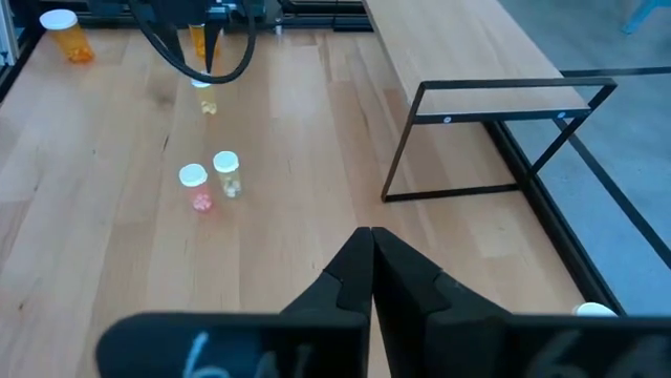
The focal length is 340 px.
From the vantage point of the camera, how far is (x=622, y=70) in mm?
2225

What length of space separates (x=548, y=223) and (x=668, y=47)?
3.152 metres

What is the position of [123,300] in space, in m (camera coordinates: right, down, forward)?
(-0.212, 0.114, 0.336)

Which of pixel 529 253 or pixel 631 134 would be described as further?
pixel 631 134

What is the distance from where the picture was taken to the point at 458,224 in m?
0.430

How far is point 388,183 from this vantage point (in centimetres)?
42.0

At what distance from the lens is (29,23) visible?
563mm

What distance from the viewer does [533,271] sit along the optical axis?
399mm

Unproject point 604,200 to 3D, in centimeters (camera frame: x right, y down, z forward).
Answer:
(119.3, 5.9, 148.6)

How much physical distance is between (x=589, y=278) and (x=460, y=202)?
6.51 inches

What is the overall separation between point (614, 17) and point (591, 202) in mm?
2220

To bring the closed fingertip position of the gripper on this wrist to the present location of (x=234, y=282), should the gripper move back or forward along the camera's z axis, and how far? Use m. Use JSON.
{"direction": "forward", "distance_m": 0.250}

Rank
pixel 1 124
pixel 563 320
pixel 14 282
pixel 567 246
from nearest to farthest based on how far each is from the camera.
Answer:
pixel 563 320, pixel 14 282, pixel 567 246, pixel 1 124

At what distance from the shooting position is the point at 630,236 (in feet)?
4.505

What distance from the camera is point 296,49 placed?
2.040ft

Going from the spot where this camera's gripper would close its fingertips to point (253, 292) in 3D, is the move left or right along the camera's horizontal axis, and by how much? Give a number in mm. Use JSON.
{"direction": "left", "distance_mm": 97}

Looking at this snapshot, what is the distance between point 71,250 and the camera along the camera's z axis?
0.361 m

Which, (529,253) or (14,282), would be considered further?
(529,253)

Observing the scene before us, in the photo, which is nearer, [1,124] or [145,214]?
[145,214]

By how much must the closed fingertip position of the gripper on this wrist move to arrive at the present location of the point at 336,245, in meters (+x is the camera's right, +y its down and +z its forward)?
(-0.010, 0.049, 0.287)

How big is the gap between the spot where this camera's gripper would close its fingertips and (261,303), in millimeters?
274

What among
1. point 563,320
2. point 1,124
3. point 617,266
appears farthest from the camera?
point 617,266

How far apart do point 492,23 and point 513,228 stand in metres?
0.271

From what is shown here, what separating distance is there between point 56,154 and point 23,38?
0.274m

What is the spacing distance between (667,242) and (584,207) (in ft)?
1.108

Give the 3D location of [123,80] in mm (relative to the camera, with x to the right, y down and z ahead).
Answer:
(-334, -167, 529)

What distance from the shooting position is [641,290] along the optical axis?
1.230 meters
